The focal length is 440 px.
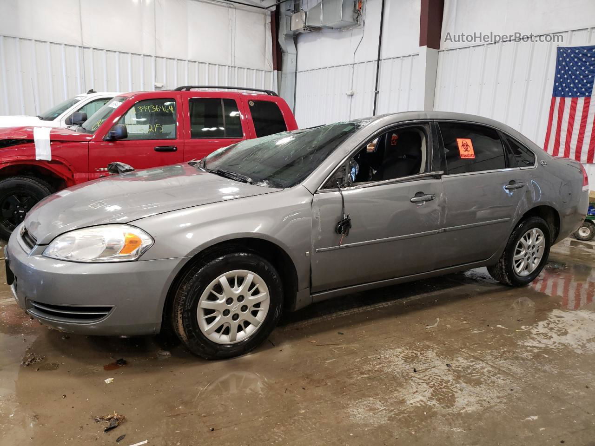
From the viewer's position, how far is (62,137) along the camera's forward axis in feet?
15.0

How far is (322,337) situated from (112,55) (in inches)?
377

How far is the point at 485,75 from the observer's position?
307 inches

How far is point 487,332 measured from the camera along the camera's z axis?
10.2 ft

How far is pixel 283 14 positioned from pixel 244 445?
12266mm

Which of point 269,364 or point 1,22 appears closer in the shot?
point 269,364

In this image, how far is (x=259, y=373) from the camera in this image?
246 centimetres

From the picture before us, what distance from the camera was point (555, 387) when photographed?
8.05 ft

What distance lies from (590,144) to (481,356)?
545 centimetres

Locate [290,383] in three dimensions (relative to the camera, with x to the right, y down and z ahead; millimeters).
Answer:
(-36, 867, 2377)

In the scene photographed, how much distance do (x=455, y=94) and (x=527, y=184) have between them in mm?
5233

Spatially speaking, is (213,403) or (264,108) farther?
(264,108)

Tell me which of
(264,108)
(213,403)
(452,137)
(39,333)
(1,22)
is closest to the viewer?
(213,403)

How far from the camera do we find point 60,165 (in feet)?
15.1

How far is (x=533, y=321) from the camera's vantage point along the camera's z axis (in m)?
3.30

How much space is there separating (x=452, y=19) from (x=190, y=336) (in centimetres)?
808

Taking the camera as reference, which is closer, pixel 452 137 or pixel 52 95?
pixel 452 137

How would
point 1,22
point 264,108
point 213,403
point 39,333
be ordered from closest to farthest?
1. point 213,403
2. point 39,333
3. point 264,108
4. point 1,22

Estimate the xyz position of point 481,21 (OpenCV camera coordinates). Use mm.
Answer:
(3249, -3570, 7801)

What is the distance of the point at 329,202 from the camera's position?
2721 mm

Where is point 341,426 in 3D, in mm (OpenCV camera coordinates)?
(206, 948, 2053)

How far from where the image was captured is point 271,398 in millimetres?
2246

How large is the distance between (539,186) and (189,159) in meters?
3.59
